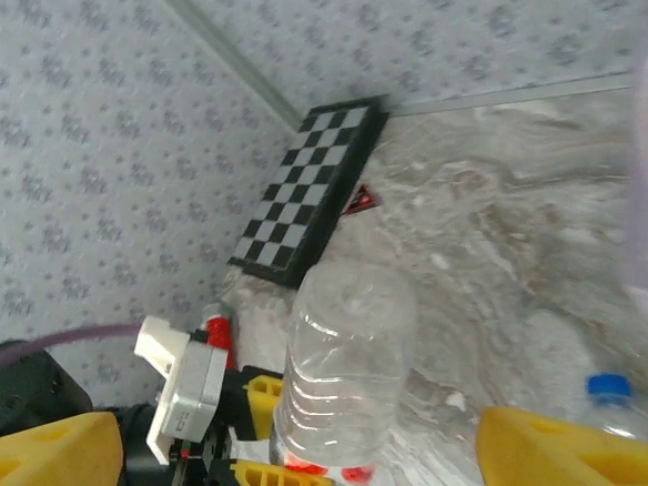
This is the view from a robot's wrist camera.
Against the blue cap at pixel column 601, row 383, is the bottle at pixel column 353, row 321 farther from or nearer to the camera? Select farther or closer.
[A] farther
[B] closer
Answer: [B]
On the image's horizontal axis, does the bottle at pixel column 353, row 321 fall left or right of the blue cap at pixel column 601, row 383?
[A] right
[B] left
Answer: [B]
